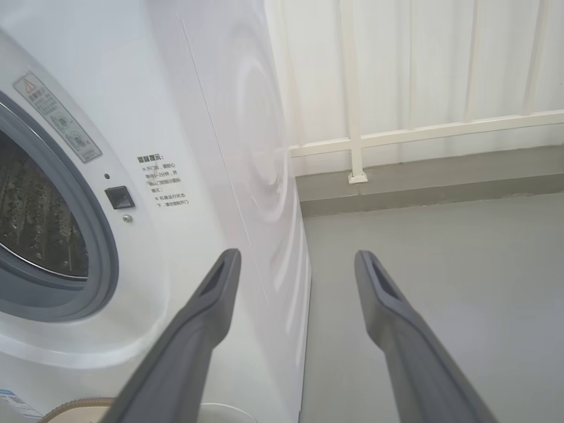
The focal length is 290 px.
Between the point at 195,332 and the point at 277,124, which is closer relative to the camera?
the point at 195,332

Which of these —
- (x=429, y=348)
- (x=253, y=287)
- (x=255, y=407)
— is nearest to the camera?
(x=429, y=348)

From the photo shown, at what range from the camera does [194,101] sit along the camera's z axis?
0.25 m

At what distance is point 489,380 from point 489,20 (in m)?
1.09

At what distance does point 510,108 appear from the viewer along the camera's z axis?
3.441ft

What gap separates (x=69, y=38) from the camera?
0.21 metres

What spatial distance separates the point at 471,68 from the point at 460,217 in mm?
519

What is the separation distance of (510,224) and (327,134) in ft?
2.36

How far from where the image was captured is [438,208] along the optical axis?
1.06m

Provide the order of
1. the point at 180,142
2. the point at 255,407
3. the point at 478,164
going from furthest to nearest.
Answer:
the point at 478,164 > the point at 255,407 > the point at 180,142

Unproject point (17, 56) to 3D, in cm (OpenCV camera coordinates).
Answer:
(-21.5, -12.7, 24.1)

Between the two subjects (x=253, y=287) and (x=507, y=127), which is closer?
(x=253, y=287)

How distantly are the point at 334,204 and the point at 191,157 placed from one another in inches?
38.40

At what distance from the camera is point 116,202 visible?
0.29 m

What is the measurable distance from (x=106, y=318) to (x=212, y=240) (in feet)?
0.81

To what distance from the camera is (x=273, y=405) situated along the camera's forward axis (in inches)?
15.71

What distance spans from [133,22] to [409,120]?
111.5 cm

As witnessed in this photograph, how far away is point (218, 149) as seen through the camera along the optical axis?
28.3 centimetres

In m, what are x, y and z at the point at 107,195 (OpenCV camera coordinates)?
(-0.172, -0.015, 0.291)

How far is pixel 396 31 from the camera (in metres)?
1.01

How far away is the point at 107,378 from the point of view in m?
0.43

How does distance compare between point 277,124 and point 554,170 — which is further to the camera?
point 554,170

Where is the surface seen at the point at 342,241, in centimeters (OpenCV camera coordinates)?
(21.2, 10.6, 100.0)
